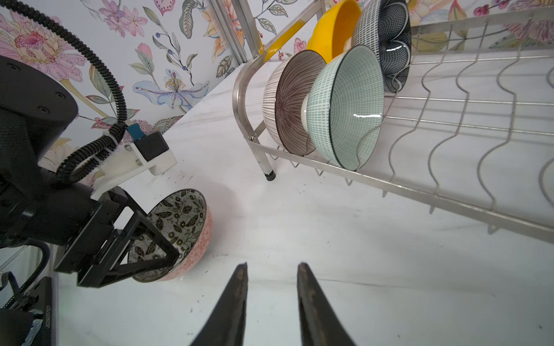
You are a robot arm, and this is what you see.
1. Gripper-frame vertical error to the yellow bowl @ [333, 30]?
Up 11.8 centimetres
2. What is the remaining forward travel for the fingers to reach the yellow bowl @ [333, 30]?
22.2 centimetres
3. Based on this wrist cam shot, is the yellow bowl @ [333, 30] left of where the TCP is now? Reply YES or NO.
NO
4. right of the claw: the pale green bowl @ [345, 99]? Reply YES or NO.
YES
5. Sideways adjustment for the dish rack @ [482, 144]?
Right 25.2 centimetres
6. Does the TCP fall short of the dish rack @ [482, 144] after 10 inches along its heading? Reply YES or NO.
NO
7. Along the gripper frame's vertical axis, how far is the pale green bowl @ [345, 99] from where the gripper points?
Up 4.8 centimetres
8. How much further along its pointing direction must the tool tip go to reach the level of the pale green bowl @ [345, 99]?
17.8 centimetres
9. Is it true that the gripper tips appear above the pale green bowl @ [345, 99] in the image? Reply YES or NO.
NO
